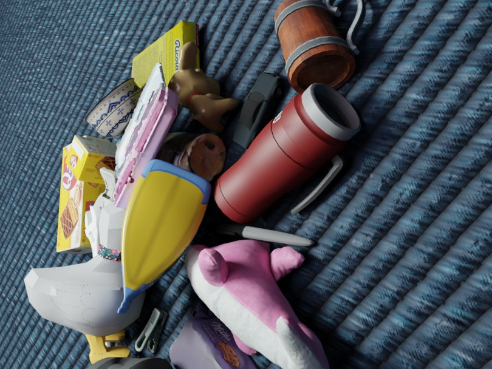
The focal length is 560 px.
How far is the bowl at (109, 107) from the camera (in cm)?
98.4
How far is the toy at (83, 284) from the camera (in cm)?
92.4
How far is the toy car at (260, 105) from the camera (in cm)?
79.2
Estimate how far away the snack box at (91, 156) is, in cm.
107.9
